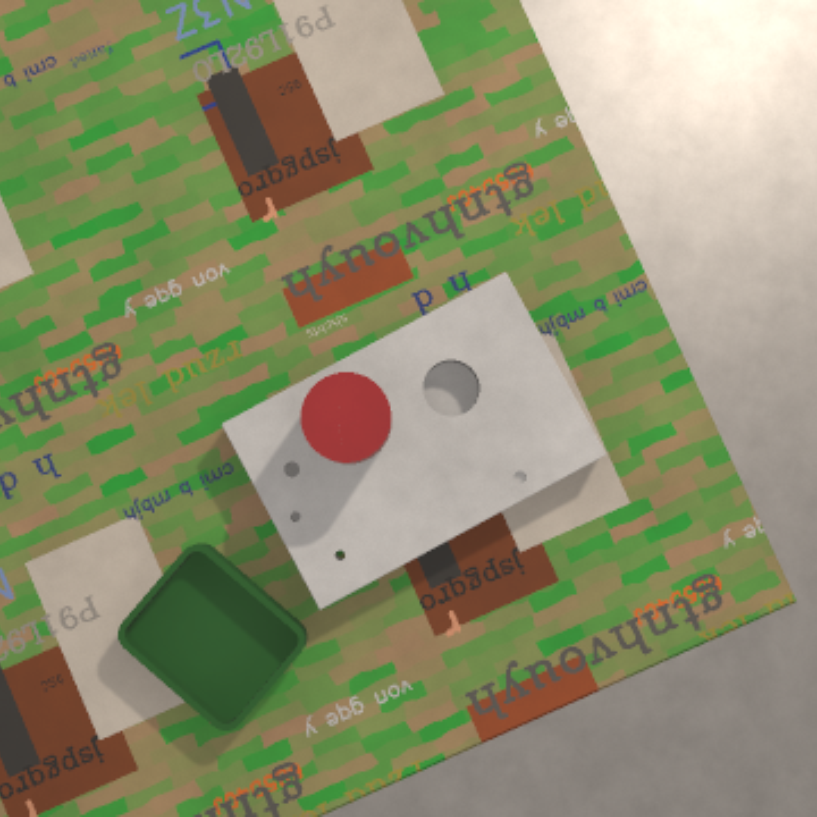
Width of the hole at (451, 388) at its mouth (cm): 3 centimetres
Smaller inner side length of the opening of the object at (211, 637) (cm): 7 centimetres
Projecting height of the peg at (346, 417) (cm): 4 centimetres
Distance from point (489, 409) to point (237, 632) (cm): 21 centimetres
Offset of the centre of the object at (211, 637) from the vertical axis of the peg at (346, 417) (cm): 16 centimetres
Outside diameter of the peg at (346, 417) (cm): 5 centimetres
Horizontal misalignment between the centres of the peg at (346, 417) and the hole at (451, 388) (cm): 7 centimetres
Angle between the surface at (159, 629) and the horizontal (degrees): 0 degrees
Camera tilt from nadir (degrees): 4 degrees
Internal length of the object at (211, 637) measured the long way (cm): 9 centimetres
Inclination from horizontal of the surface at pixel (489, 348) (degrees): 0 degrees
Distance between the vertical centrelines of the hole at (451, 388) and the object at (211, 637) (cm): 21 centimetres
